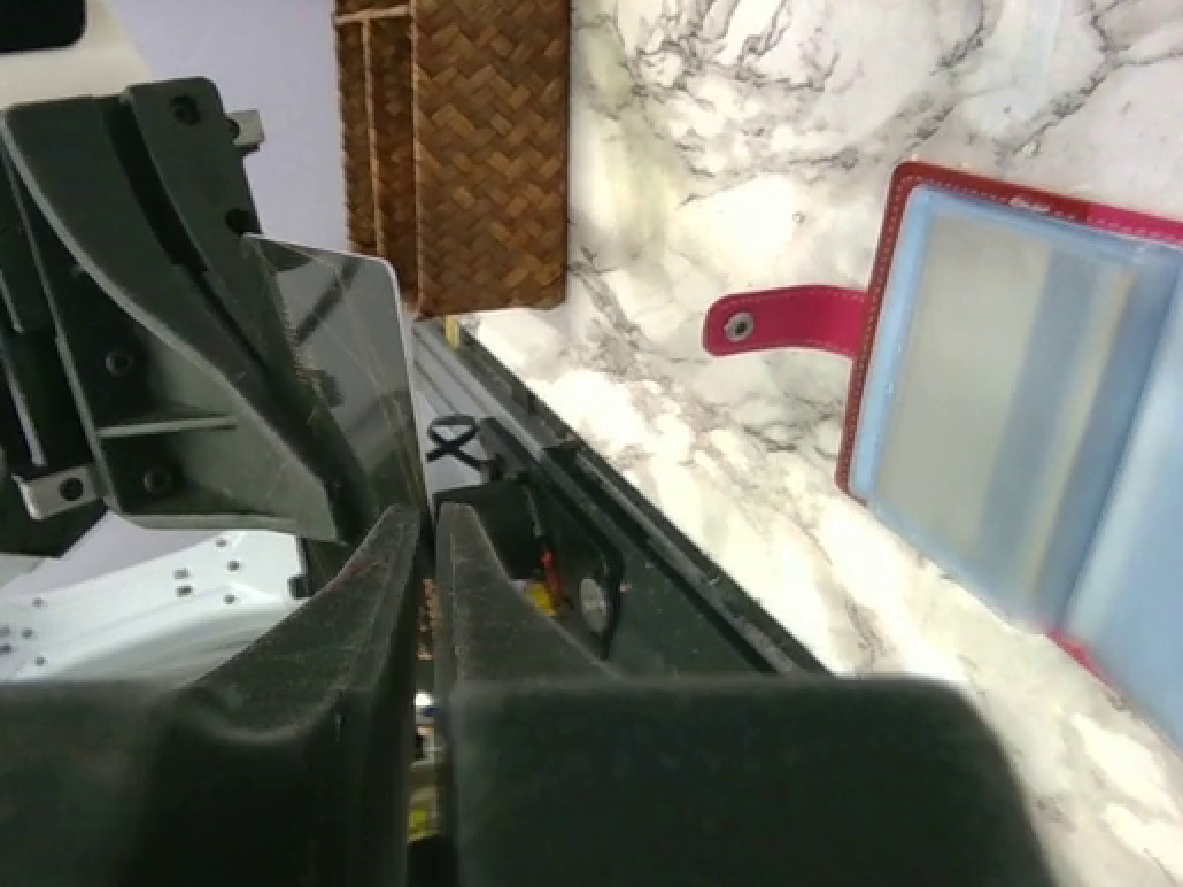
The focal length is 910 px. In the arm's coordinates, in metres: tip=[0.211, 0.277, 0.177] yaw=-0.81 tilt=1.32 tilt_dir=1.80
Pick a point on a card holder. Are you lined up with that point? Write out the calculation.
Card holder: at (1021, 332)
Spot straight below the gripper: (1123, 412)
Offset right in the image ≈ -0.026 m
Offset up in the image ≈ 0.011 m
Image right, in the arm's axes = (cos(yaw), sin(yaw)) = (cos(-0.81), sin(-0.81)) = (0.689, -0.724)
Image up, in the arm's axes = (-sin(yaw), cos(yaw)) = (0.724, 0.689)
Move = offset right * image right + offset up * image up = -0.026 * (0.689, -0.724) + 0.011 * (0.724, 0.689) = (-0.010, 0.026) m
Target = tip + move = (0.211, 0.277) + (-0.010, 0.026) = (0.201, 0.303) m
Length of the move = sqrt((-0.010)^2 + 0.026^2) = 0.028 m
Lined up (within 0.02 m)? 0.028 >= 0.02, so no
